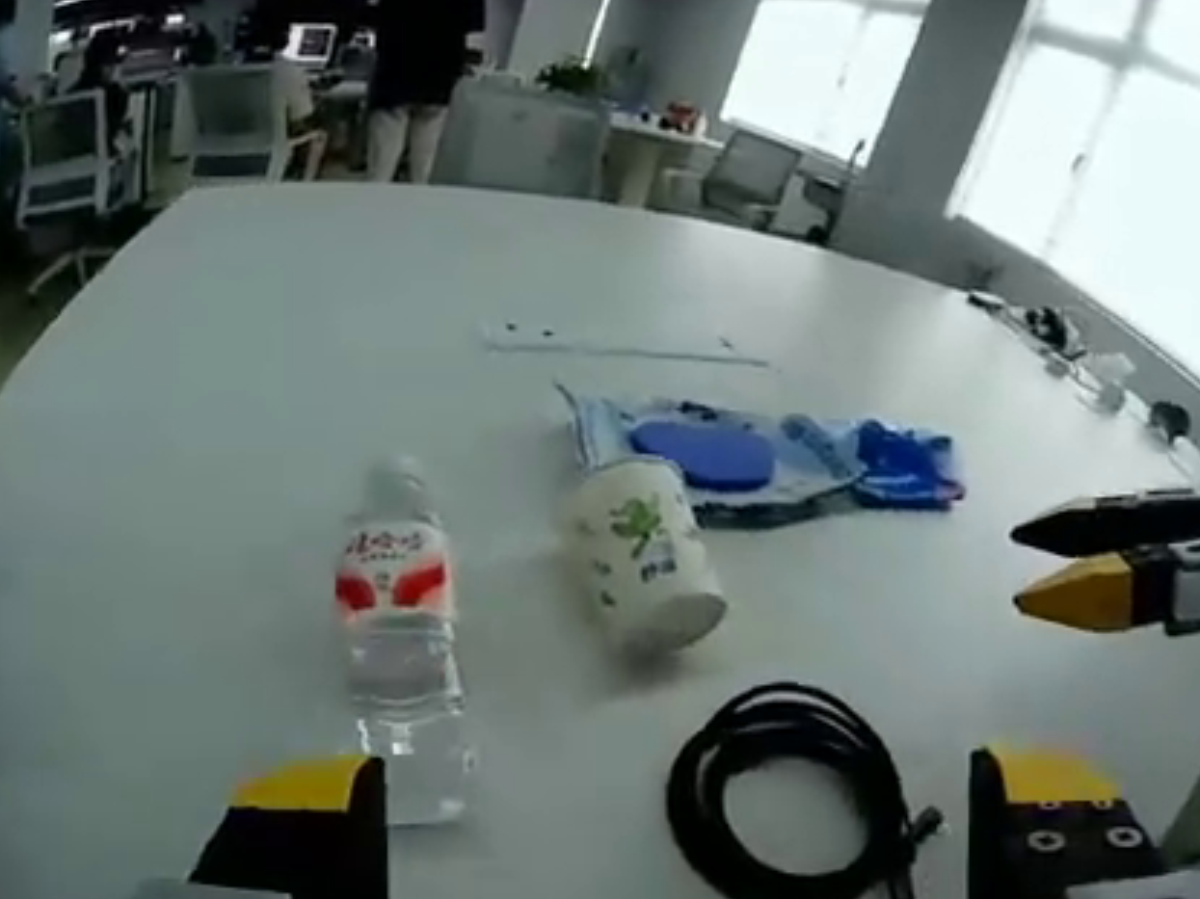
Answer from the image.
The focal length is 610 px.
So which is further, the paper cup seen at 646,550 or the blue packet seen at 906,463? The more distant is the blue packet.
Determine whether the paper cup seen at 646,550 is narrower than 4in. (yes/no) Yes
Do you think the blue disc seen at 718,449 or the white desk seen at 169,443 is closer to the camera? Looks like the white desk.
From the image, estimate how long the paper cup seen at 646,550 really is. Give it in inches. Around 3.8in, longest side.
